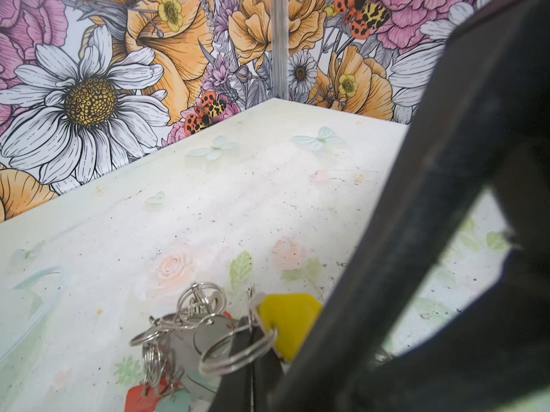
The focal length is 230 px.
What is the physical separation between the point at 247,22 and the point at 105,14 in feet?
1.221

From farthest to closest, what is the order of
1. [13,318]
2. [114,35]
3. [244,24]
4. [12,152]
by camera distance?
1. [244,24]
2. [114,35]
3. [12,152]
4. [13,318]

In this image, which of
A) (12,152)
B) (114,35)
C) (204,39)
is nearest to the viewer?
(12,152)

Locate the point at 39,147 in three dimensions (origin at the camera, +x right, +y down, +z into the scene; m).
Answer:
(-0.453, -0.104, 0.401)

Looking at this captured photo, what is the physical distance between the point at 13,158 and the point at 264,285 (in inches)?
19.96

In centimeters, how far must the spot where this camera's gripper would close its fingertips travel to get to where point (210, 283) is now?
19.2

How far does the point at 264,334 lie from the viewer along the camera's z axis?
7.9 cm

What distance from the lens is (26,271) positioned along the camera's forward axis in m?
0.295

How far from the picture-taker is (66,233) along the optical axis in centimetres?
34.6

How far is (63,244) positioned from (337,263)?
40.2cm

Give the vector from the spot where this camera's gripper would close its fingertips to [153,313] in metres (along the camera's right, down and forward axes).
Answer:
(-0.127, 0.065, 0.156)

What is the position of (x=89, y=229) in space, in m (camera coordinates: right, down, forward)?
(-0.303, 0.035, 0.351)

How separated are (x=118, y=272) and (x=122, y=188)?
20.5 centimetres

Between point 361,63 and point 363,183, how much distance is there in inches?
15.76

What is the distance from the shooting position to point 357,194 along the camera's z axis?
1.273 feet

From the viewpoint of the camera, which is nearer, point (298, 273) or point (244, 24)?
point (298, 273)

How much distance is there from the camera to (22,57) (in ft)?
1.121

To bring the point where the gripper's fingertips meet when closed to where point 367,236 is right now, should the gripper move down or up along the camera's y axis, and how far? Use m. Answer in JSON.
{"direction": "up", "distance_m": 0.043}

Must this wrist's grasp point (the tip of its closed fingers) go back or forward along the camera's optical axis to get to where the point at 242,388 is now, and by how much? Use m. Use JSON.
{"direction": "back", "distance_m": 0.034}

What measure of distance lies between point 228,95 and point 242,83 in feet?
0.221

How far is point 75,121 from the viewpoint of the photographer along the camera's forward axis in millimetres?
427

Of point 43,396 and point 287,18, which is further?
point 287,18

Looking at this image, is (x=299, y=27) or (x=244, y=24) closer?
(x=244, y=24)

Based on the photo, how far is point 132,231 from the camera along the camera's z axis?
1.130ft

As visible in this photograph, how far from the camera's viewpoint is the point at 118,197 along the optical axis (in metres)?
0.409

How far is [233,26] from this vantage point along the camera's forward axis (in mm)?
616

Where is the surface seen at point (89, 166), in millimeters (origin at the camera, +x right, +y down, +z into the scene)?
(-414, -83, 476)
